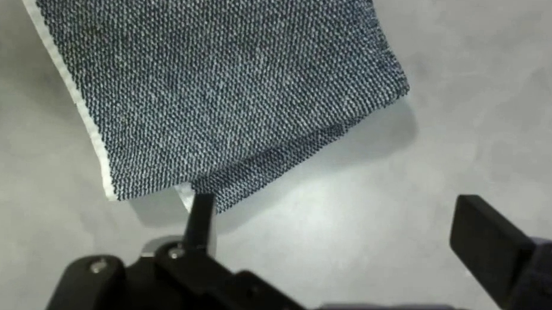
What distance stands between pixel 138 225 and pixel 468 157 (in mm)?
273

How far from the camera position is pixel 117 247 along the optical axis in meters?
0.351

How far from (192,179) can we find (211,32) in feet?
0.350

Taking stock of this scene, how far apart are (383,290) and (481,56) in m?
0.208

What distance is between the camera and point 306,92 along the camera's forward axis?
303mm

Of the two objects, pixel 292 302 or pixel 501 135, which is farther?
pixel 501 135

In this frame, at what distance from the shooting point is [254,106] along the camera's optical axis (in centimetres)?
30.2

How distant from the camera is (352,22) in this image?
296 millimetres

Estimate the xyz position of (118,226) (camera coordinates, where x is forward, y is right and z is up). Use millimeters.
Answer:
(347, -127, -58)

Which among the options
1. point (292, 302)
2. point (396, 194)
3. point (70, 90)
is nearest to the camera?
point (292, 302)

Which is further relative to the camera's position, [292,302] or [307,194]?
[307,194]

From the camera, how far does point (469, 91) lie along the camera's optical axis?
350 mm

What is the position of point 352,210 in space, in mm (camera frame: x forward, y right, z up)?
(363, 63, -46)

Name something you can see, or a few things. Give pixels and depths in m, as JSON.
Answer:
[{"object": "towel", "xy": [230, 63], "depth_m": 0.295}]

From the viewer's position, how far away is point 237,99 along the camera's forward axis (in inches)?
11.82

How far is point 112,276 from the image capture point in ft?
0.334

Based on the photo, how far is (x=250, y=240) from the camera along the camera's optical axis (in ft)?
1.184

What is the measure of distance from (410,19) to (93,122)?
0.244m
